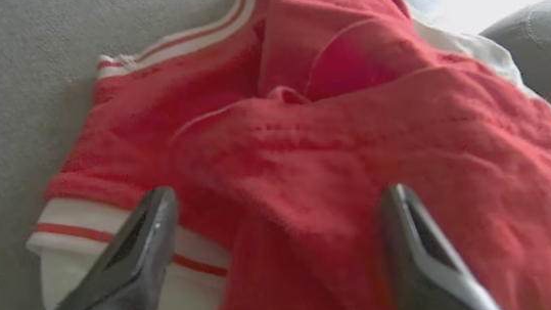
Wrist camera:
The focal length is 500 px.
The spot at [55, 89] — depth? 210 millimetres
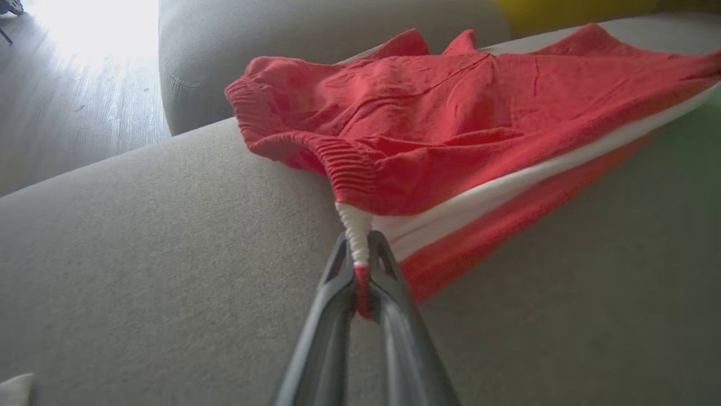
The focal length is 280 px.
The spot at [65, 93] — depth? 1045 millimetres
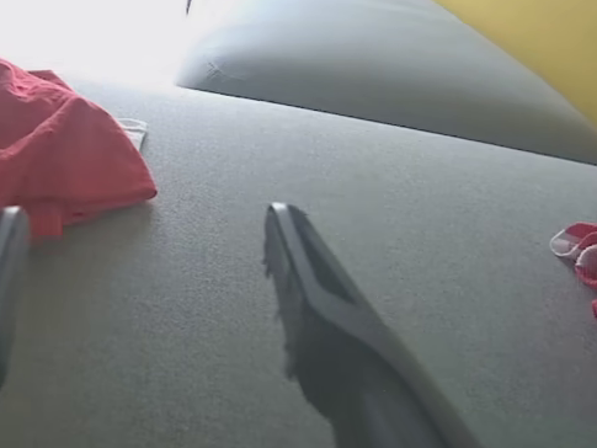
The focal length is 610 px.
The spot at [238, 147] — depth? 465 millimetres
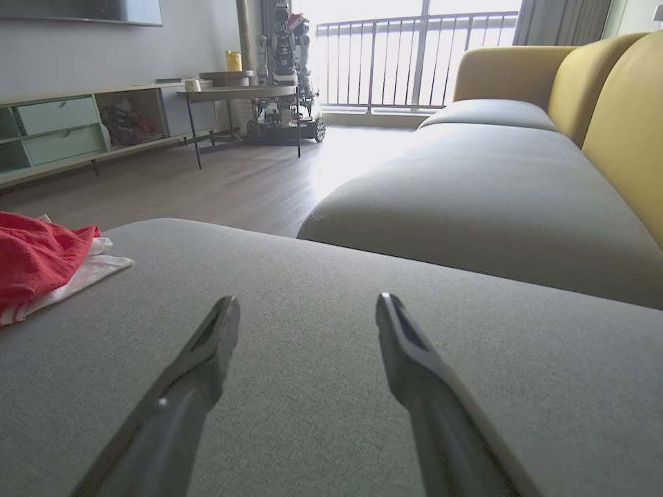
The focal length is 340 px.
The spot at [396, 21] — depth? 3080 millimetres
